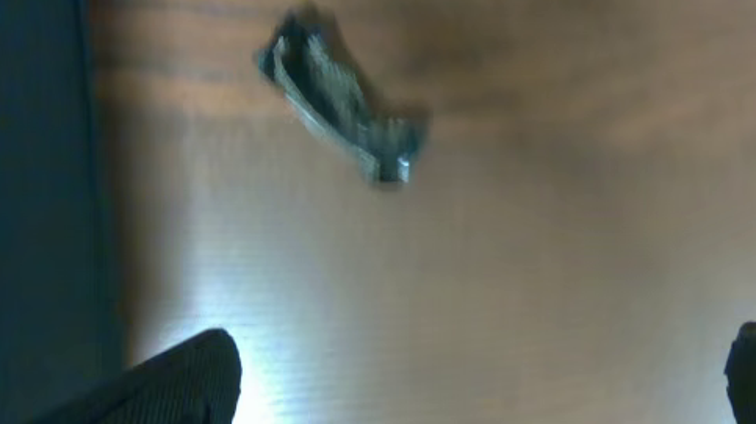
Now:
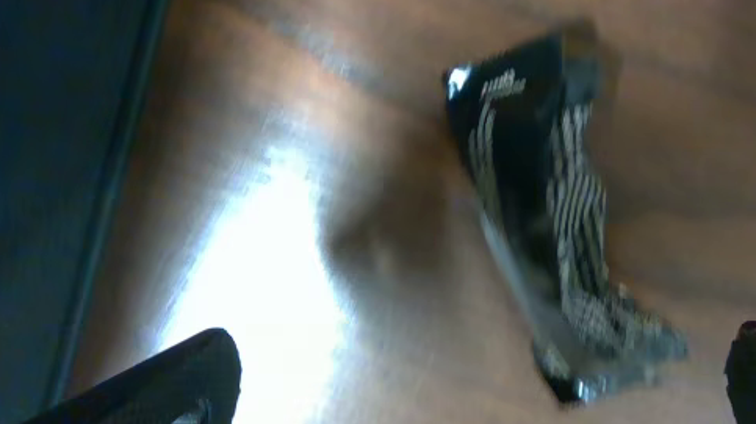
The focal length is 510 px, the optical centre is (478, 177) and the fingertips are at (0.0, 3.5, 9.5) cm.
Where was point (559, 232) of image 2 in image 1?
[336, 98]
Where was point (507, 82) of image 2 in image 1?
[281, 43]
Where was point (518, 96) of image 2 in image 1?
[285, 45]
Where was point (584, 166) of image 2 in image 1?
[330, 62]
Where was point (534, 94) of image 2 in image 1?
[293, 42]
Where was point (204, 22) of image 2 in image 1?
[117, 84]
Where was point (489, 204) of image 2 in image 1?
[295, 99]
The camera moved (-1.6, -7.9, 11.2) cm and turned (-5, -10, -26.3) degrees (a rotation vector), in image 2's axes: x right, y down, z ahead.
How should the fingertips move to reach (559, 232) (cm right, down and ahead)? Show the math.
In image 1: (336, 98)
Lens distortion: small
With the camera's turn undone = (336, 98) rotated by (5, 10, 26.3) degrees = (482, 21)
Disparity in y = 21 - 232 = -211 px
Pixels from centre = 21 - 177 = -156 px
Depth = (focal length * move down - pixels from centre * move ahead) / disparity = (510 * (-7.9) - (-156) * 11.2) / (-211) = (-4029 - (-1747.2)) / (-211) = -2281.8 / (-211) = 10.8 cm
Right of the camera = (x - centre x) * depth / focal length = (559 - 478) * 10.8 / 510 = 1.7 cm
Down from the camera = (y - centre y) * depth / focal length = (232 - 177) * 10.8 / 510 = 1.2 cm
From the fingertips = (right, down, depth) - fingertips = (1.7, 1.2, 10.8) - (0.0, 3.5, 9.5) = (1.7, -2.3, 1.3) cm
Is that point where the fingertips would close? no
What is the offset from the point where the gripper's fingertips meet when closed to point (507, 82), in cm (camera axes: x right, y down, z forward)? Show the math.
In image 1: (281, 43)
Lens distortion: small
With the camera's turn undone = (281, 43) rotated by (5, 10, 26.3) degrees = (458, -52)
Disparity in y = -52 - 82 = -134 px
Pixels from centre = -52 - 177 = -229 px
Depth = (focal length * move down - pixels from centre * move ahead) / disparity = (510 * (-7.9) - (-229) * 11.2) / (-134) = (-4029 - (-2564.8)) / (-134) = -1464.2 / (-134) = 10.9 cm
Right of the camera = (x - centre x) * depth / focal length = (507 - 478) * 10.9 / 510 = 0.6 cm
Down from the camera = (y - centre y) * depth / focal length = (82 - 177) * 10.9 / 510 = -2.0 cm
From the fingertips = (right, down, depth) - fingertips = (0.6, -2.0, 10.9) - (0.0, 3.5, 9.5) = (0.6, -5.5, 1.4) cm
Is that point where the fingertips would close? no
